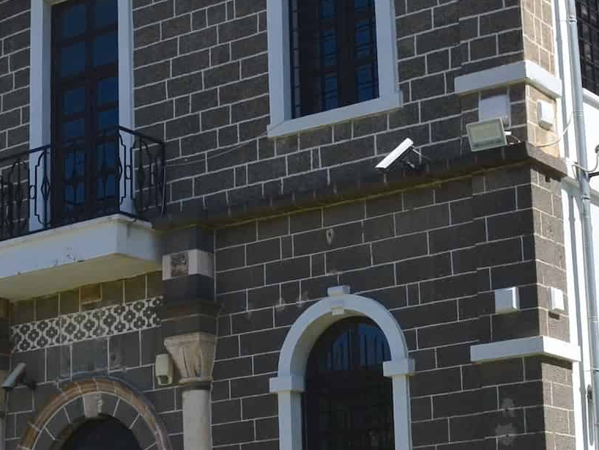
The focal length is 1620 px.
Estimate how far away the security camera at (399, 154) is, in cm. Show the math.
Endpoints: (377, 170), (413, 139)
Real size ≈ 38.5 cm
Size in pixels = √((413 − 377)² + (170 − 139)²) = 48 px
Distance = focal length × real size / size in pixels = 1620 × 38.5 / 48 = 1299.4 cm
